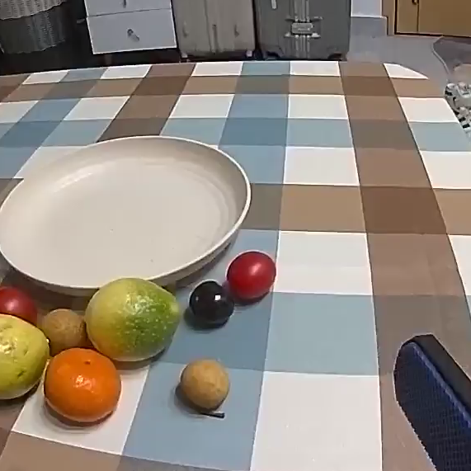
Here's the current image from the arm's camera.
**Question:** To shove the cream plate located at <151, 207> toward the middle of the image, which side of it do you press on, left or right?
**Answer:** Left.

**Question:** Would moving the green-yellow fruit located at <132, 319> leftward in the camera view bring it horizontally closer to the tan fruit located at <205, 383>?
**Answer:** No.

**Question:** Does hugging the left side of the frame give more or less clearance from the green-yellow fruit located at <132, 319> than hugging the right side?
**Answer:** Less.

